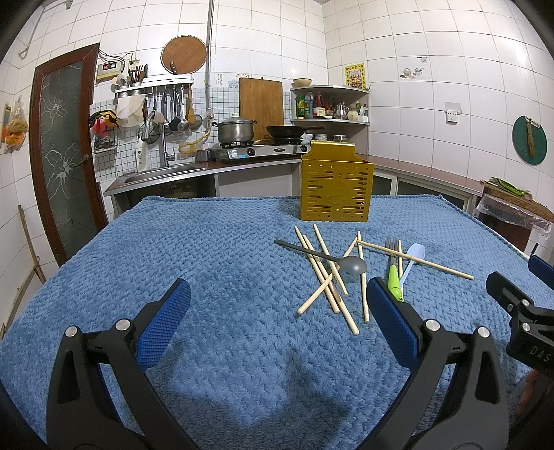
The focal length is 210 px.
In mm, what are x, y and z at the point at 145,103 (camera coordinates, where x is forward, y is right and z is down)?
(1154, -940, -842)

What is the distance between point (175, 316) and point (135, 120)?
5.009 feet

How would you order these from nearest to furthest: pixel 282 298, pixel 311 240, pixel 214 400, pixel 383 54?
pixel 214 400, pixel 282 298, pixel 311 240, pixel 383 54

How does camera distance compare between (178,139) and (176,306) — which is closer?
(176,306)

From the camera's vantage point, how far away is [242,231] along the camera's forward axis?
0.409 meters

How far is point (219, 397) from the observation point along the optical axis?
4.95 inches

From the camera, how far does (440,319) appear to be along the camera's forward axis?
18.2 centimetres

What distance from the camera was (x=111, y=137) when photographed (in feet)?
3.620

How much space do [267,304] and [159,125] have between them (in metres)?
1.479

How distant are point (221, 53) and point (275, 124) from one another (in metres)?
0.830

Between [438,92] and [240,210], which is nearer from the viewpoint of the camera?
[240,210]

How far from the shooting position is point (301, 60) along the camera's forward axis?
1733 millimetres

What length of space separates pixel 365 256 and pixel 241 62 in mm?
1856

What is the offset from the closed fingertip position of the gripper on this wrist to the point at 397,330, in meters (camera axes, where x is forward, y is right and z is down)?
(-0.062, 0.049, 0.010)

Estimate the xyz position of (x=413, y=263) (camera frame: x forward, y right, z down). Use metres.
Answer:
(0.291, 0.222, 0.069)

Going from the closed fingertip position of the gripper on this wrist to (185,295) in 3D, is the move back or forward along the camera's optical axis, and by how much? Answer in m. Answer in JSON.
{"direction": "back", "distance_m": 0.028}

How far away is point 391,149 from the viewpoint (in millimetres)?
1660

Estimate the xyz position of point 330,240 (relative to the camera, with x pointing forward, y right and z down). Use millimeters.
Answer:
(370, 94, 35)

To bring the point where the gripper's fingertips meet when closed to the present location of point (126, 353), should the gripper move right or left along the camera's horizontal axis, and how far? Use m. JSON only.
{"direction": "left", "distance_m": 0.050}

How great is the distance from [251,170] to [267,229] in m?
0.938

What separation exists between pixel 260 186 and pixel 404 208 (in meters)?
0.973

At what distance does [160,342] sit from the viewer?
7.0cm

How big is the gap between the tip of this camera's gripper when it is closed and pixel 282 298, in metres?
0.127

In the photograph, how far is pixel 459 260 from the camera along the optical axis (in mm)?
280

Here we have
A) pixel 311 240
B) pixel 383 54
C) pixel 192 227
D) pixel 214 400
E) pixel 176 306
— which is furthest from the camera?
pixel 383 54

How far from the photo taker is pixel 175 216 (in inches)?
18.98

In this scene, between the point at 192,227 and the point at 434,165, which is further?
the point at 434,165
